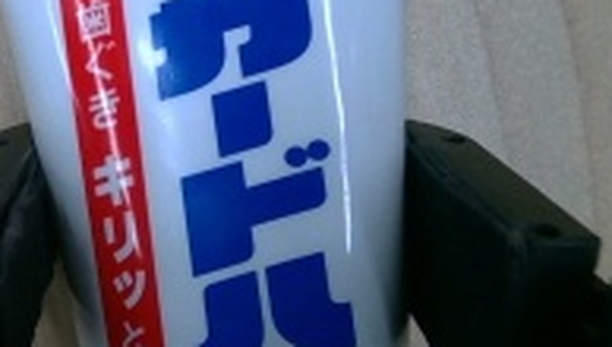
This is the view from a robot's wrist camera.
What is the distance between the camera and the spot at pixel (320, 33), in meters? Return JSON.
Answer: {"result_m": 0.073}
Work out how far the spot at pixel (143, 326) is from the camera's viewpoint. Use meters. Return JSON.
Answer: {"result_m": 0.074}
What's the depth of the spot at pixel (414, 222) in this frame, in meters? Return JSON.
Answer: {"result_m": 0.087}
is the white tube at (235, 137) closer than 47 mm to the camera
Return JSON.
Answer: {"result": false}
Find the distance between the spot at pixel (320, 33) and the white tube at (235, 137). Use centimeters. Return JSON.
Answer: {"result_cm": 1.4}
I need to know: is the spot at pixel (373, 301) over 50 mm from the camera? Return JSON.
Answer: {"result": true}
